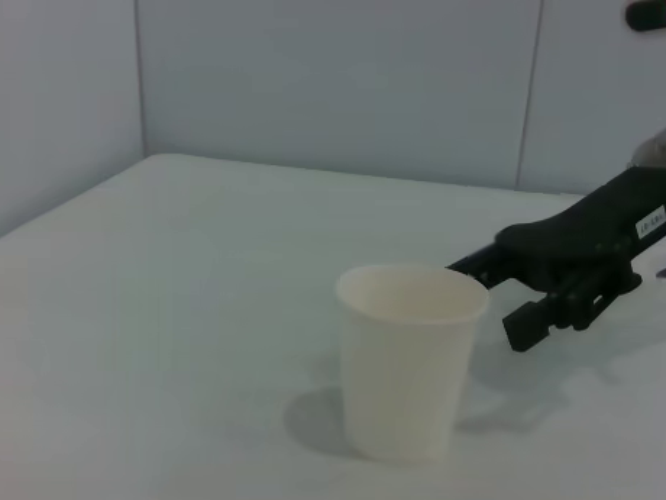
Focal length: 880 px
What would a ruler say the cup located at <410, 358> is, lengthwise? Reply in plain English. My estimate is 9.7 centimeters.
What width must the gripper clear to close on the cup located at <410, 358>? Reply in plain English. Around 5.9 centimeters across.
